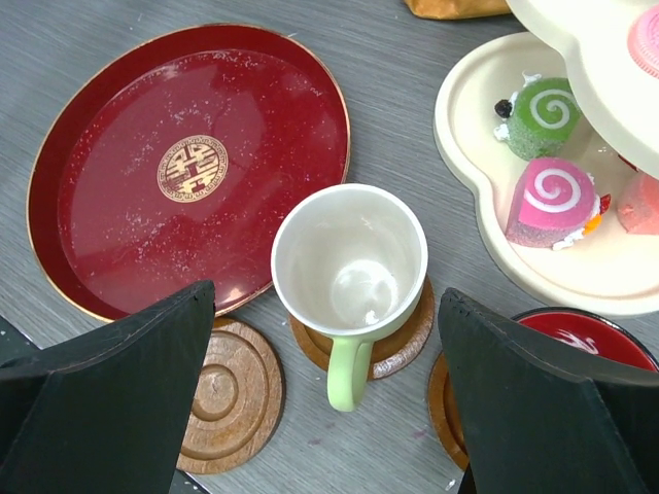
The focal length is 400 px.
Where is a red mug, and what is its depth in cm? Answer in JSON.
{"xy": [587, 334], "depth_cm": 20.4}
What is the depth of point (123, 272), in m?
0.349
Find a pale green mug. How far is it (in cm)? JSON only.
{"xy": [350, 267], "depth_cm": 30.5}
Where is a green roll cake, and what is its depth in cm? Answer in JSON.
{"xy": [540, 113], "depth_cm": 29.5}
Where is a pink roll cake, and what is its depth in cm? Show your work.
Location: (551, 201)
Opposite edges: (546, 247), (565, 161)
Size in the image = √((565 − 546)² + (247 − 161)²) = 88 px
Actual size ≈ 6.2 cm
Depth = focal length × actual size ÷ size in the image = 400 × 6.2 ÷ 88 = 28.2 cm
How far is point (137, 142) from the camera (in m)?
0.394
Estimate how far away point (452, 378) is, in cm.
13.1
